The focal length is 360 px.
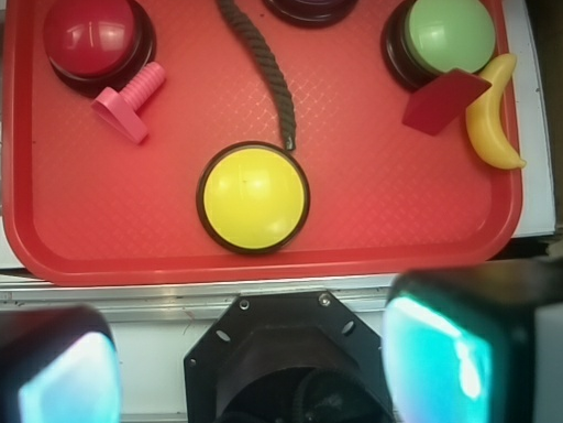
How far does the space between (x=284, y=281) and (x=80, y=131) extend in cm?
20.1

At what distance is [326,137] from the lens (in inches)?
11.43

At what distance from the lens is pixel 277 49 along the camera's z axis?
0.288 m

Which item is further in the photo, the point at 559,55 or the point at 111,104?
the point at 559,55

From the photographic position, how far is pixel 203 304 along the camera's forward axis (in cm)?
28.2

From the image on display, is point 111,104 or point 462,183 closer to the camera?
point 111,104

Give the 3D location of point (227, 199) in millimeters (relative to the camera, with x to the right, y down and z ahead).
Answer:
(-38, -8, 252)

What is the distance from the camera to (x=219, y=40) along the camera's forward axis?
0.285m

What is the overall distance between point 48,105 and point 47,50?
4.7 cm

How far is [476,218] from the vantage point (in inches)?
11.87

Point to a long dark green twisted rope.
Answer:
[254, 43]

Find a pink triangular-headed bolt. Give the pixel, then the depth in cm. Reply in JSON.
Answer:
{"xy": [129, 100], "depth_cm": 25.6}

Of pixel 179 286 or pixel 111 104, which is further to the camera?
pixel 179 286

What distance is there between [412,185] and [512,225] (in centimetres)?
8.6

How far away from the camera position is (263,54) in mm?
276

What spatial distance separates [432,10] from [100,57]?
24.7 centimetres

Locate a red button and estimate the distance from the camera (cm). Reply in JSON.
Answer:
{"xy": [90, 28], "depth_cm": 24.1}

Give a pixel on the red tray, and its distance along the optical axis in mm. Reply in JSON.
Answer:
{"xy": [253, 263], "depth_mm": 279}

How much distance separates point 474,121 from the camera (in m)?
0.284

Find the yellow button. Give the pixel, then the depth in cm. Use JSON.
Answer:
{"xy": [253, 197], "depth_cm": 25.2}

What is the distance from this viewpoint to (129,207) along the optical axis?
0.278 meters

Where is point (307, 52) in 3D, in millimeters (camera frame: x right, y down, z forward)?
(22, -129, 290)

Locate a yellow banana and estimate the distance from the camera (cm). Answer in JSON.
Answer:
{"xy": [494, 116], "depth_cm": 27.9}
